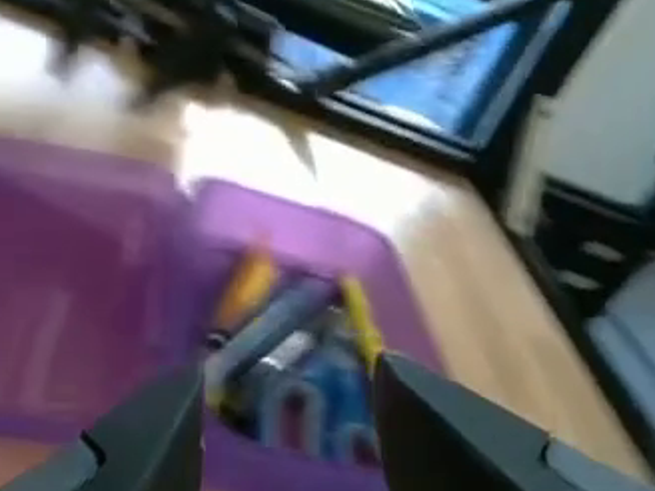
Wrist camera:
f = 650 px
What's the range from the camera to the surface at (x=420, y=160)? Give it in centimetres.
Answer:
Approx. 76.4 cm
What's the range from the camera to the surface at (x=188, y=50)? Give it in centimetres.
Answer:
Approx. 43.9 cm
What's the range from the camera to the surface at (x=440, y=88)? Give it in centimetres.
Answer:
Approx. 76.3 cm
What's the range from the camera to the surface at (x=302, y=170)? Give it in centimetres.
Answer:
Approx. 58.9 cm
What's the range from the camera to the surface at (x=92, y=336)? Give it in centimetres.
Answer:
Approx. 29.6 cm
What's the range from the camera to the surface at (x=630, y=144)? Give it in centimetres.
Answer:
Approx. 79.5 cm
